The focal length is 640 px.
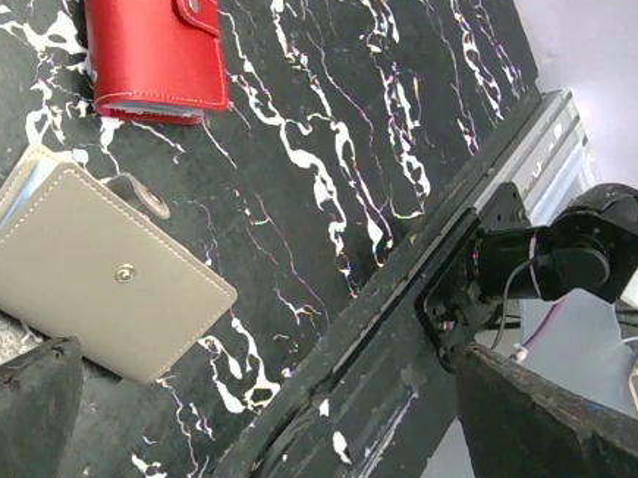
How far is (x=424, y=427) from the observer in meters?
0.51

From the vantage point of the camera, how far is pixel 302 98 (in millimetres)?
443

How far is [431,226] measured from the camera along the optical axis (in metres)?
0.54

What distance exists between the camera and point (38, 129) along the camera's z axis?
30.6 centimetres

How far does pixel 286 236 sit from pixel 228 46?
0.12m

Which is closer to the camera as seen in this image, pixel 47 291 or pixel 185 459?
pixel 47 291

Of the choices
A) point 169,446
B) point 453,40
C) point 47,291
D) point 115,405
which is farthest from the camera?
point 453,40

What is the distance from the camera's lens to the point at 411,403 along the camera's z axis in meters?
0.50

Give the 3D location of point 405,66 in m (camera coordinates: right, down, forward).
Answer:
(0.070, -0.141, 0.536)

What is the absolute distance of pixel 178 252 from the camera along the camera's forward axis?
28.8cm

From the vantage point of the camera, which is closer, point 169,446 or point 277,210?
point 169,446

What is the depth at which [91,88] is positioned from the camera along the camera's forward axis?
12.92 inches

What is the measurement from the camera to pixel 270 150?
1.366 feet

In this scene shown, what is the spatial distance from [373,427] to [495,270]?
182 mm

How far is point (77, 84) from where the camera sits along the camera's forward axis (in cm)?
32.2

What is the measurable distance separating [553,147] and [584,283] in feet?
0.90

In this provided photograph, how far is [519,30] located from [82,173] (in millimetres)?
572

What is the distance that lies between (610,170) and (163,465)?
65.5 cm

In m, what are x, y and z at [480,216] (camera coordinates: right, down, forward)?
(0.148, -0.020, 0.599)

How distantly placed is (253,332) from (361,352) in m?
0.11

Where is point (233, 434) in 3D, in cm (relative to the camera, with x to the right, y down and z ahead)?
(-5.1, 11.8, 37.2)

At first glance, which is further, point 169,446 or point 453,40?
point 453,40

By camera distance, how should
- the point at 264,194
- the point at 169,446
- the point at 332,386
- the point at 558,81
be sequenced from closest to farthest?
1. the point at 169,446
2. the point at 264,194
3. the point at 332,386
4. the point at 558,81
